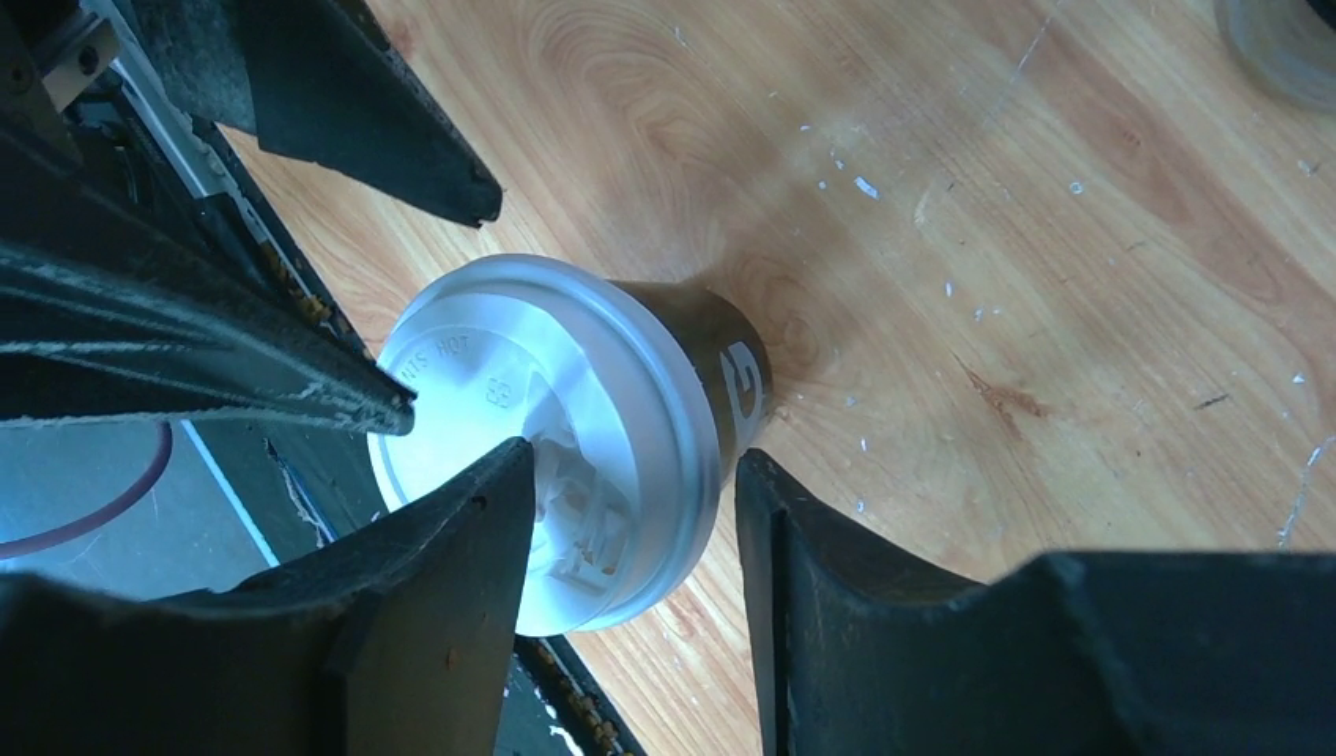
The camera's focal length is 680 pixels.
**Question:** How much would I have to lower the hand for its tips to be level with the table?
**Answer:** The tips are 8.9cm up.

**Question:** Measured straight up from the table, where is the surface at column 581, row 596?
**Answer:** Its height is 10.8cm.

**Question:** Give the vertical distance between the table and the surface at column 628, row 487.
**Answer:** Its height is 10.4cm.

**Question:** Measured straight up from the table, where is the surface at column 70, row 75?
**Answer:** Its height is 13.8cm.

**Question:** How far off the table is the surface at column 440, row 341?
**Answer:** Its height is 10.6cm.

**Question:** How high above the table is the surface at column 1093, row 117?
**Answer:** It's 0.0cm up.

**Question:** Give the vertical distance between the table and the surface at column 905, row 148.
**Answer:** It's 0.0cm up.

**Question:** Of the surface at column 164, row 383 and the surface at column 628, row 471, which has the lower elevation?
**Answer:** It's the surface at column 628, row 471.

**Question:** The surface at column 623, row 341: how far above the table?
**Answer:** It's 9.6cm up.

